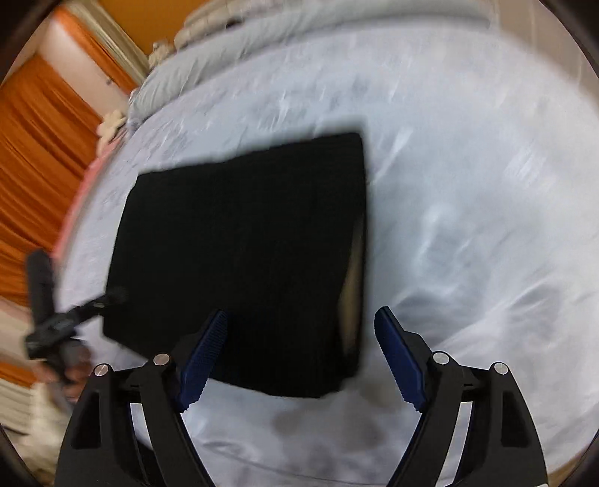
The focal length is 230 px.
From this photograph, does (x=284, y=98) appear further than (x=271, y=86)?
No

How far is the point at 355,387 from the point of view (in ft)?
0.410

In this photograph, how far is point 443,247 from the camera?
0.140 meters

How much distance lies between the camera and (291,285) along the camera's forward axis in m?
0.143

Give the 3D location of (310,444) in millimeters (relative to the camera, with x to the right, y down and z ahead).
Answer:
(6, 127, 115)

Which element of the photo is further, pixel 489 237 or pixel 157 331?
pixel 157 331

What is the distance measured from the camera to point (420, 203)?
0.160m

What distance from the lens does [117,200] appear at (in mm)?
468

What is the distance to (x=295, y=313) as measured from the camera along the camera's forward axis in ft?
0.443

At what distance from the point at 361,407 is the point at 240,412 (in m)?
0.090

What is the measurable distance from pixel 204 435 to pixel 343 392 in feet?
0.423

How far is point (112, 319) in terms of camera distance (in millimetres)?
186

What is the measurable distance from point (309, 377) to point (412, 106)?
28.6 cm

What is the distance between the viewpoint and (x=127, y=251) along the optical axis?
0.714 feet

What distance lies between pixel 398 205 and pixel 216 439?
241mm

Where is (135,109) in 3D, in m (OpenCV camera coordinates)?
(-0.879, -0.760, 0.819)

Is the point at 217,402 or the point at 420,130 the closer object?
the point at 217,402
